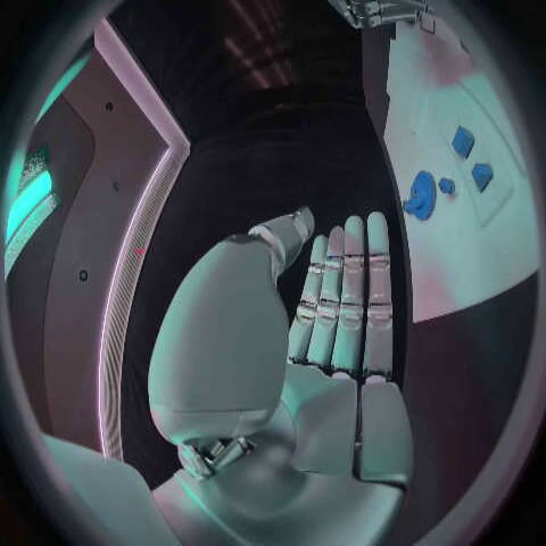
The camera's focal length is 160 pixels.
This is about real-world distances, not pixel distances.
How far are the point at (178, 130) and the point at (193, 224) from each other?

1038 mm

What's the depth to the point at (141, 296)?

1055 mm

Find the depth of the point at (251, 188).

861 mm

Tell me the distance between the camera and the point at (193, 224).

979 mm

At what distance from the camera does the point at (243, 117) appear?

1121 mm

